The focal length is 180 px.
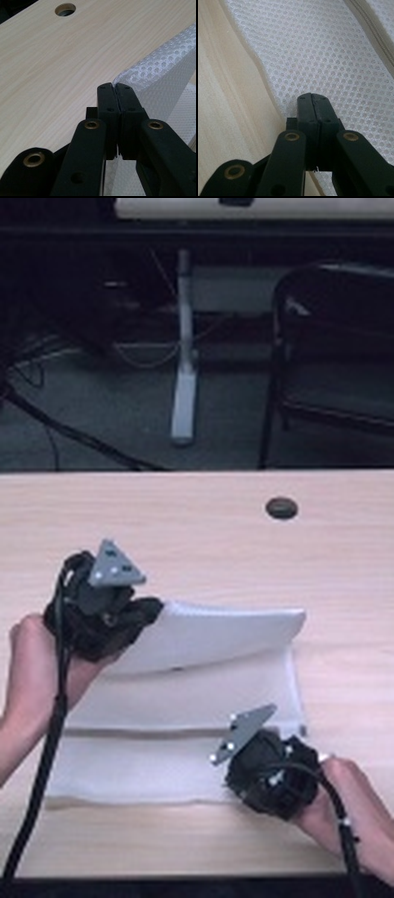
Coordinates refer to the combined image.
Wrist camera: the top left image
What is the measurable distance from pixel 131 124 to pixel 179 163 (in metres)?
0.030

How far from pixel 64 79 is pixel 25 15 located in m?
0.222

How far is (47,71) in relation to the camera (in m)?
0.324

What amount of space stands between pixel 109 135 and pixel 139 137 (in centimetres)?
1.5

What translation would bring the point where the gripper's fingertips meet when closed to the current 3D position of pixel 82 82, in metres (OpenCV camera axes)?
(-0.039, -0.029, 0.194)

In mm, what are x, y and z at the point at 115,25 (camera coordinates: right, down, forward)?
(37, -150, 367)

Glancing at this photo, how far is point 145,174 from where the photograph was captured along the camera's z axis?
72mm

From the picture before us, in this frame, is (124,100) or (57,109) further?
(57,109)

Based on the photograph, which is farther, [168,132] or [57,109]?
[57,109]

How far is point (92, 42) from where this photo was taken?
0.349 meters

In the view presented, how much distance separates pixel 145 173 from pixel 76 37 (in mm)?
334

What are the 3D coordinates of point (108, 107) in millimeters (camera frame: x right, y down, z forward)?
(5, 5, 86)

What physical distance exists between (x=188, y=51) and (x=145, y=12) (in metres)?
0.291

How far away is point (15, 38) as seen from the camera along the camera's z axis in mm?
377

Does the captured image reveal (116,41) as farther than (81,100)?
Yes

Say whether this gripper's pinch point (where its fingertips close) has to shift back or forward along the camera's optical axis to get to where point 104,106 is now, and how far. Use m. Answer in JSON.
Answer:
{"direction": "back", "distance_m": 0.025}

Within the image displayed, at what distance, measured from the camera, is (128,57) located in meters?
0.322

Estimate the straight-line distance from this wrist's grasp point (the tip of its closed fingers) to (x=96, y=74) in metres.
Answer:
0.203

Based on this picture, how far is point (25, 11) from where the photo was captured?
1.381ft

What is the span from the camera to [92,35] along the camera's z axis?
14.13 inches

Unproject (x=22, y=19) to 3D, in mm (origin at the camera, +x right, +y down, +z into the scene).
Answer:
(-174, -181, 409)

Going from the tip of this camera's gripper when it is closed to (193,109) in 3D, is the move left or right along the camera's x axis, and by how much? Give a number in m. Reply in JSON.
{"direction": "right", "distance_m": 0.132}

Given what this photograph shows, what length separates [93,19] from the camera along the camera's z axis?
0.384 m

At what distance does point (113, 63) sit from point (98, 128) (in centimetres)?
25.9

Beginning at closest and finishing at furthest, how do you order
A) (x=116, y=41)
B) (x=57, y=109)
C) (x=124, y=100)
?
1. (x=124, y=100)
2. (x=57, y=109)
3. (x=116, y=41)

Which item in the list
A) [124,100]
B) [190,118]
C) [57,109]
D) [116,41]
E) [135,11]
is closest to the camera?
[124,100]

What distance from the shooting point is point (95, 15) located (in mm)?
389
